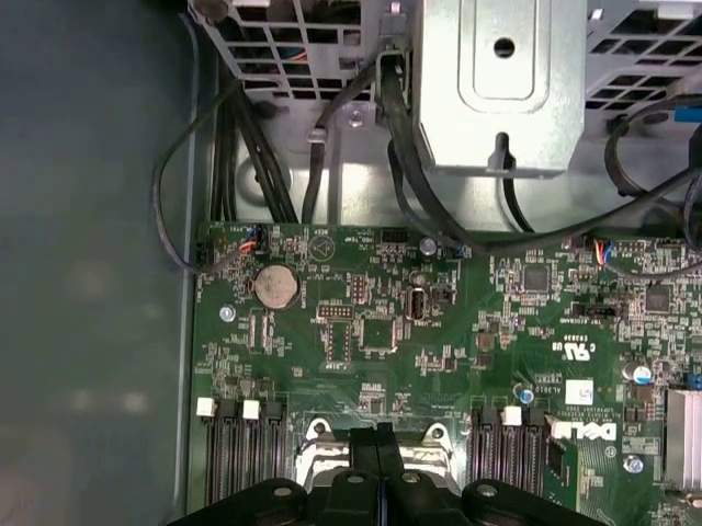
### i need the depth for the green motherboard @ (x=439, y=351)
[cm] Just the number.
20.6

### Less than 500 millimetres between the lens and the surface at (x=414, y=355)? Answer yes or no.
Yes.

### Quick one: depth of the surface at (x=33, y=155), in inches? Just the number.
4.1

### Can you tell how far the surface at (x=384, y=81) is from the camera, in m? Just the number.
0.146

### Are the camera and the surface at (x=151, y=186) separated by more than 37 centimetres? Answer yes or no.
No.

